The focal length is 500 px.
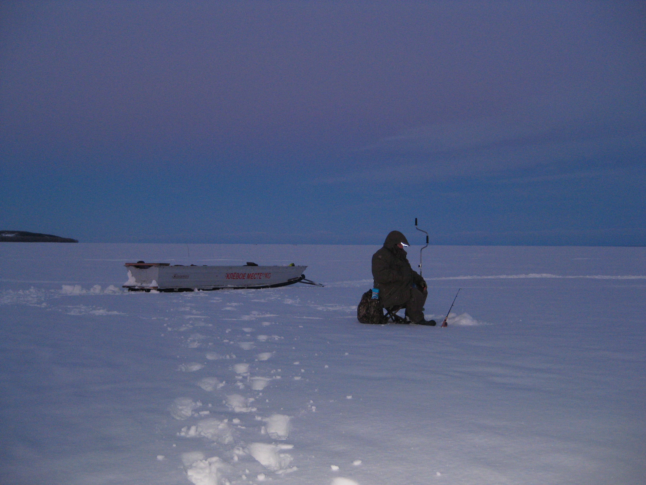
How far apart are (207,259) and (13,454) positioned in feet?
120

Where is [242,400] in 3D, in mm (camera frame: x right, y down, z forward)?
(-617, 1206, 3801)

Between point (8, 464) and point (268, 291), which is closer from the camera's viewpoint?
point (8, 464)

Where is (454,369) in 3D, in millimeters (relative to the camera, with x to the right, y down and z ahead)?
(1293, 1246, 4879)

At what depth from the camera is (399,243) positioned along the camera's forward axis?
7.61 m

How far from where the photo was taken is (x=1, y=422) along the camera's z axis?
11.1ft

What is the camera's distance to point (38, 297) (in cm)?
1148

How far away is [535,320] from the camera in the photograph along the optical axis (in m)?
8.43

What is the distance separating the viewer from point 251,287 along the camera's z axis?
14453mm

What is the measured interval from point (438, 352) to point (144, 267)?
30.8 ft

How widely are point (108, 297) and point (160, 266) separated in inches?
58.7

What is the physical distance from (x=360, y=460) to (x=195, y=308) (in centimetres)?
749

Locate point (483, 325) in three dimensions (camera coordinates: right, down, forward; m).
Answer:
(2.56, 1.31, 7.93)

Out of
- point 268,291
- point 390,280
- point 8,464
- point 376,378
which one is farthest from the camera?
point 268,291

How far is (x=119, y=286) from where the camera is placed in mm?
14930

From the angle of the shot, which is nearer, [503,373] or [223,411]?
[223,411]

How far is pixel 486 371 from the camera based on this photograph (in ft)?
15.7

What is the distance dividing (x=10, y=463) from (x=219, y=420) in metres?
1.19

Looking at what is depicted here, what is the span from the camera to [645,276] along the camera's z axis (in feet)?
67.2

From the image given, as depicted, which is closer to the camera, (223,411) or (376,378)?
(223,411)

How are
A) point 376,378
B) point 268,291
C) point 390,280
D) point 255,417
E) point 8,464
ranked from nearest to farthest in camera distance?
1. point 8,464
2. point 255,417
3. point 376,378
4. point 390,280
5. point 268,291

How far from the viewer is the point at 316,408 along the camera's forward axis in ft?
11.9

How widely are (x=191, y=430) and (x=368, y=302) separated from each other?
5018 millimetres
